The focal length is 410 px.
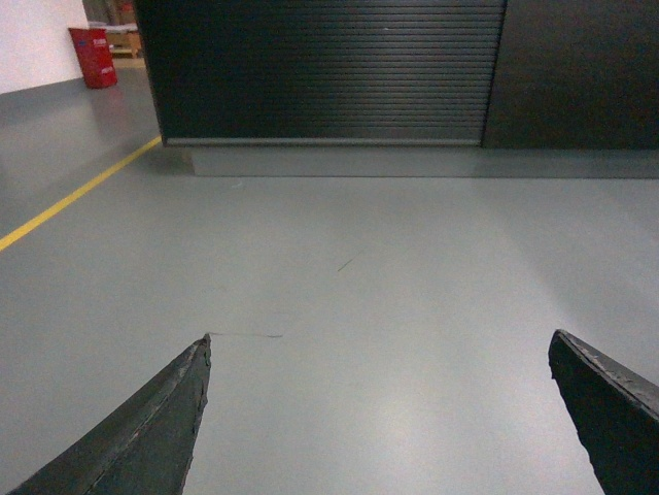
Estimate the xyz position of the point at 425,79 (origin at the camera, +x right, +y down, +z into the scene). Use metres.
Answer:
(0.344, -0.694, 1.635)

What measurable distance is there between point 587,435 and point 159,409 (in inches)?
3.38

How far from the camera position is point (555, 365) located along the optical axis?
0.314 feet

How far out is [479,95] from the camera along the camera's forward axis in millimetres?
1630

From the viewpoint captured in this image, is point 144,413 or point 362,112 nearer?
point 144,413

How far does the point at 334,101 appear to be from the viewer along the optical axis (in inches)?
67.03

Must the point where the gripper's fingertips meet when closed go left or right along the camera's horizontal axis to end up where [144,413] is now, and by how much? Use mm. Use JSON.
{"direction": "left", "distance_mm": 44}

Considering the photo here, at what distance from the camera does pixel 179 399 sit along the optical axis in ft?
0.272

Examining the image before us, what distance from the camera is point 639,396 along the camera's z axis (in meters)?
0.073

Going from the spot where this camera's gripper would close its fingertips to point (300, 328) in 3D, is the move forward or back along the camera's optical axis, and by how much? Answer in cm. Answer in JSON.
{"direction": "forward", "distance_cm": 89.7}

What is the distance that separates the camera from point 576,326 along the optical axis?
38.11 inches

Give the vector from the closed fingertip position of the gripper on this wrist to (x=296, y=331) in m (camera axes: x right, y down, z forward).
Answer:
(-0.111, 0.160, 0.890)

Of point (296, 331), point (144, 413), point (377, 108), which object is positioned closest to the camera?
point (144, 413)

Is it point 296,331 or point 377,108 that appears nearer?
point 296,331

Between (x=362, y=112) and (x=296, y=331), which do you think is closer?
(x=296, y=331)

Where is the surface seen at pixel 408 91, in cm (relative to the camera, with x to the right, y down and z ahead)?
(27.9, -66.0, 166.3)

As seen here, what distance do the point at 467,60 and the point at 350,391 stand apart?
1.341 metres

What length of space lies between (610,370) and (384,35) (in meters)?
1.724

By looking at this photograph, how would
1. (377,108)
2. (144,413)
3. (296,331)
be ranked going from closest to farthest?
(144,413) < (296,331) < (377,108)

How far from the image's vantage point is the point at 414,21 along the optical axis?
5.027 ft

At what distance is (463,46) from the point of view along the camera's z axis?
154.8cm

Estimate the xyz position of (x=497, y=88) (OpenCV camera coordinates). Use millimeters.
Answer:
(615, -647, 1596)

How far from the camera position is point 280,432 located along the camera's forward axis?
2.480 ft

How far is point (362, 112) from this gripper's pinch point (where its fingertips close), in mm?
1737

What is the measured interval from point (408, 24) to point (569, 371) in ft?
5.620

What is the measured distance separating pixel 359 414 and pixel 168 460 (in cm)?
75.6

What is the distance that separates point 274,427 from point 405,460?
0.242 meters
